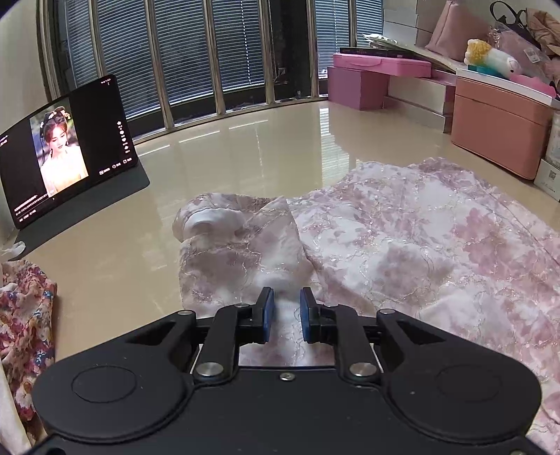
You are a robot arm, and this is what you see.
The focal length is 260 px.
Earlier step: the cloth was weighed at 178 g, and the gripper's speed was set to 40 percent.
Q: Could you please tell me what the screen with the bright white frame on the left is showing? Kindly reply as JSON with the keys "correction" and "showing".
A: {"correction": "The frame around the screen is black, not white.", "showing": "a picture of a person"}
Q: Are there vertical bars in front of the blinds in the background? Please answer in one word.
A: Yes
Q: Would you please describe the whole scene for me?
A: A dark two-fingered gripper is held over a crumpled, pale floral cloth lying on a shiny beige surface. A screen stands on the left, and boxes, bags and a soft toy are gathered at the upper right.
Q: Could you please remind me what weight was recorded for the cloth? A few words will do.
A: It was 178 g.
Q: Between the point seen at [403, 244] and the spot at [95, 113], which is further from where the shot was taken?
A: the spot at [95, 113]
